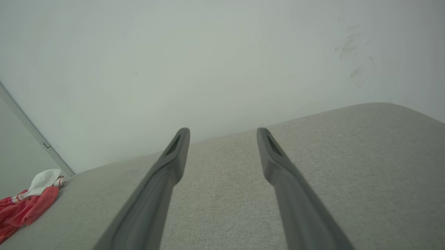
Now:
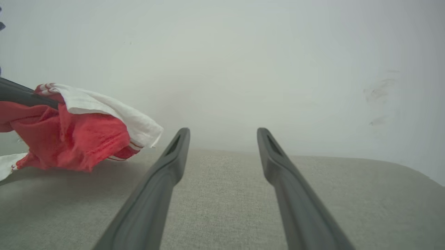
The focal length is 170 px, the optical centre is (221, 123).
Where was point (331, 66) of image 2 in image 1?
[300, 39]
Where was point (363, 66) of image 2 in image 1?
[327, 31]
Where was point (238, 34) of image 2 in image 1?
[218, 38]
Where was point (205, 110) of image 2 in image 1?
[210, 107]
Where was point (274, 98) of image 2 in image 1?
[262, 80]
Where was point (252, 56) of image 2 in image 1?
[234, 52]
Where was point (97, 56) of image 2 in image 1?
[113, 90]
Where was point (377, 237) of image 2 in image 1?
[346, 153]
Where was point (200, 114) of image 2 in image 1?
[207, 111]
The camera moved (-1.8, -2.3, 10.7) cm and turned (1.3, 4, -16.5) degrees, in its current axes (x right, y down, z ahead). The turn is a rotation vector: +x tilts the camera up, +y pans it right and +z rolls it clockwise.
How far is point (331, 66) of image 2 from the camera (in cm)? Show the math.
In image 1: (300, 39)
Lens distortion: small
Corrected for the turn = (300, 39) rotated by (-1.3, -4, 16.5) degrees = (304, 69)
Disparity in x = 304 - 331 = -27 px
Pixels from centre = 304 - 221 = 83 px
Depth = (focal length · move right - pixels from centre · move ahead) / disparity = (170 · (-1.8) - 83 · 10.7) / (-27) = (-306 - 888.1) / (-27) = -1194.1 / (-27) = 44.2 cm
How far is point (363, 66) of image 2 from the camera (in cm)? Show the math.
In image 1: (327, 31)
Lens distortion: too large to triangulate
Depth by eye ≈ 43.7 cm
